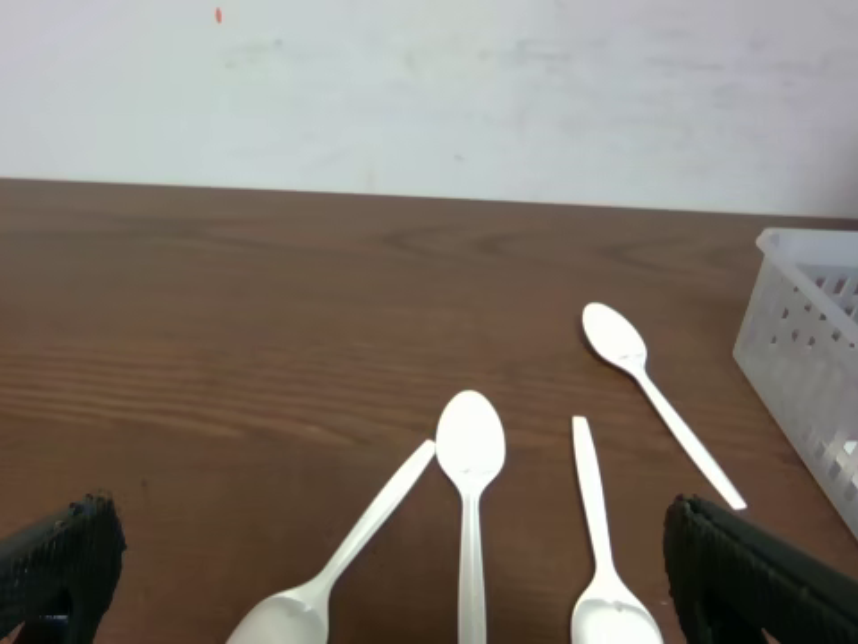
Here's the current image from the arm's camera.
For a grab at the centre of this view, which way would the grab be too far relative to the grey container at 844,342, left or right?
Left
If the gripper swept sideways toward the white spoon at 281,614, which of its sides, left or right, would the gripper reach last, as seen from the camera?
Left
